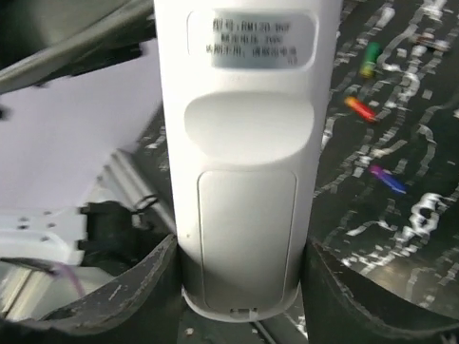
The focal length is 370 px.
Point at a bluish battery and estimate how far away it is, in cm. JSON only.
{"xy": [388, 180], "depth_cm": 39.6}
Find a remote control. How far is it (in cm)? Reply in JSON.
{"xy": [240, 108], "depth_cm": 9.1}
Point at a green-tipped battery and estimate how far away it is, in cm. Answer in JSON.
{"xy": [371, 53], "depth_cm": 45.4}
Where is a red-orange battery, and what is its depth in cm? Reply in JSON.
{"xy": [359, 108], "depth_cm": 44.0}
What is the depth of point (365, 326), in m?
0.065
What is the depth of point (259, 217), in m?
0.111
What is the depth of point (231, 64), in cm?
8.4
